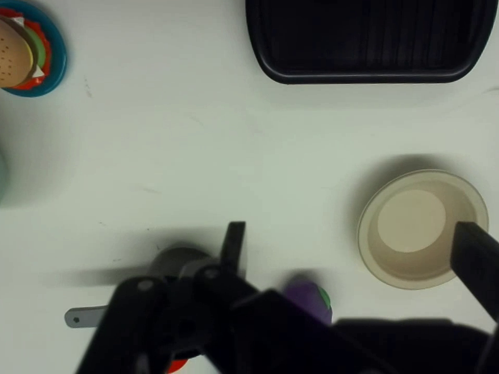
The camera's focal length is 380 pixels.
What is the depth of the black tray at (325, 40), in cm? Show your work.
Physical size ≈ 25.1 cm
Edge pixels: (251, 41), (486, 41)
Size in pixels = 486 - 251 = 235 px
Distance = focal length · physical size / size in pixels = 380 · 25.1 / 235 = 40.6 cm
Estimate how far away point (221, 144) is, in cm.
45.9
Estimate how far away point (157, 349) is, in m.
0.105
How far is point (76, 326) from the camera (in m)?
0.455
